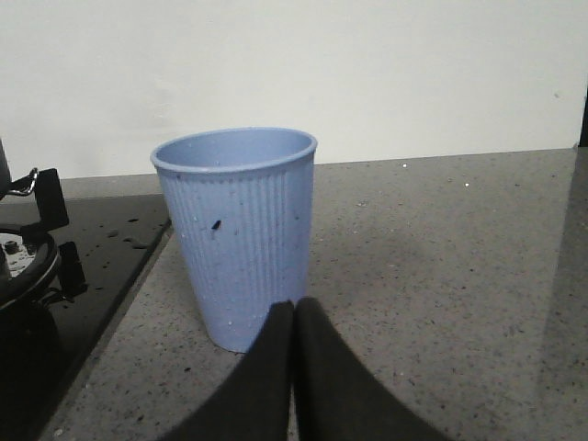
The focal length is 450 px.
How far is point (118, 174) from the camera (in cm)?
57.6
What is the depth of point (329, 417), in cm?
6.5
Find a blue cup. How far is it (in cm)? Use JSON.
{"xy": [237, 184], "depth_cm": 19.3}
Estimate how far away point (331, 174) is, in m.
0.52
